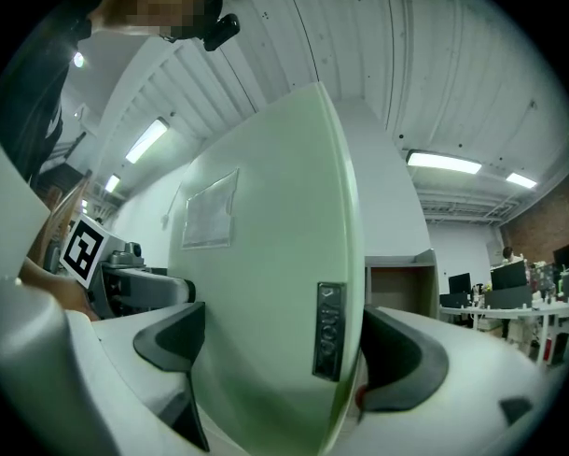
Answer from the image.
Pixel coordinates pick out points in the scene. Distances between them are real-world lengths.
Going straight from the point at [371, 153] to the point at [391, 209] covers 0.42 m.
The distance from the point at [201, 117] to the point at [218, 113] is 0.25 m.
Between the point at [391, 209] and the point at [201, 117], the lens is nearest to the point at [391, 209].
